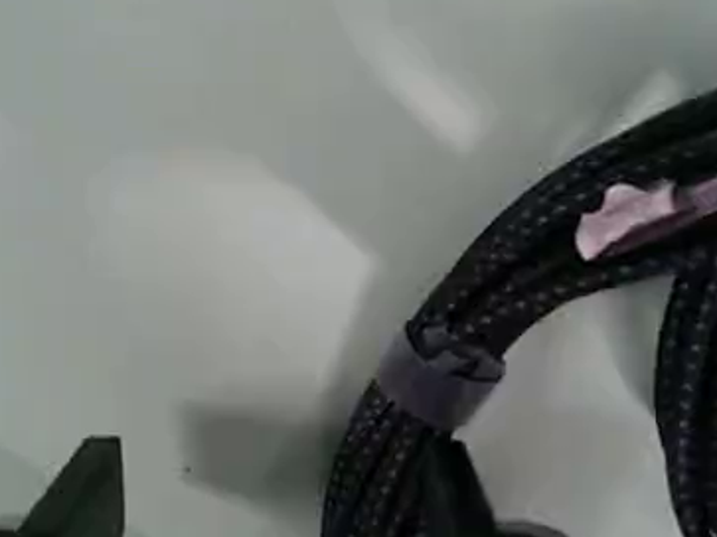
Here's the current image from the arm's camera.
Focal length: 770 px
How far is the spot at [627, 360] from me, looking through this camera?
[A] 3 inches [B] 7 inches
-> B
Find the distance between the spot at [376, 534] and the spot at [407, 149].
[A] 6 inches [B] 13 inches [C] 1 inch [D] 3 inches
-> D
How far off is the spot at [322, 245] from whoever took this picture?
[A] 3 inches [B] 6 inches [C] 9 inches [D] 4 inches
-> B
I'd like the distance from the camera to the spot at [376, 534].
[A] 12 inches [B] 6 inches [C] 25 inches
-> B
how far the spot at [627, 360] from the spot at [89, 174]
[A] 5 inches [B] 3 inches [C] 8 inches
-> A
